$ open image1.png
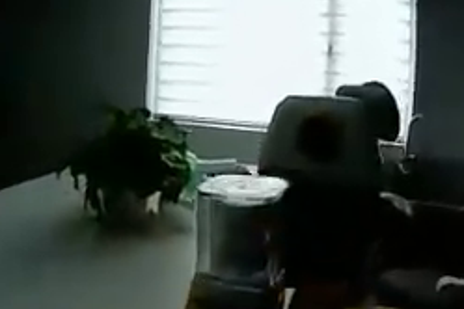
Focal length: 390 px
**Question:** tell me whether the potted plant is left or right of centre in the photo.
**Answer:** left

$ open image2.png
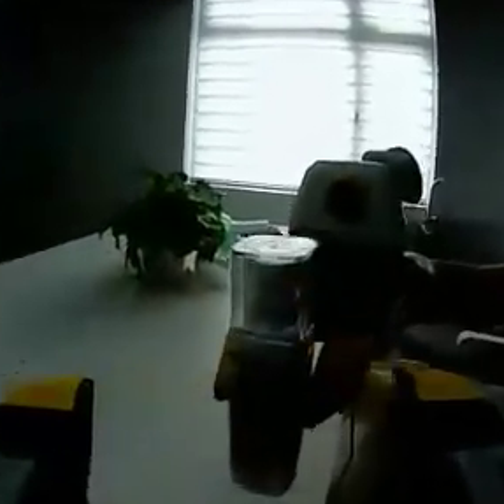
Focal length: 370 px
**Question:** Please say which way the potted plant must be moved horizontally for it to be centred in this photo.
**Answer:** right

